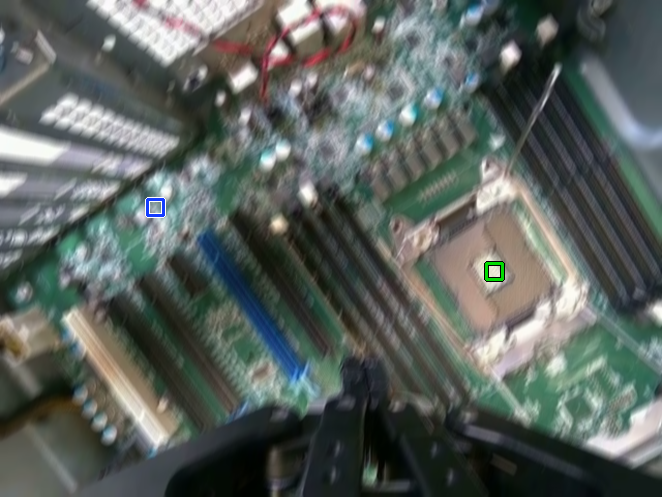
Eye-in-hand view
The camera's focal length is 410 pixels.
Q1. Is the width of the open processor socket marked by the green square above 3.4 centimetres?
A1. Yes.

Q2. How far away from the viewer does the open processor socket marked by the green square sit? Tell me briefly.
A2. Depth: 21.6 centimetres.

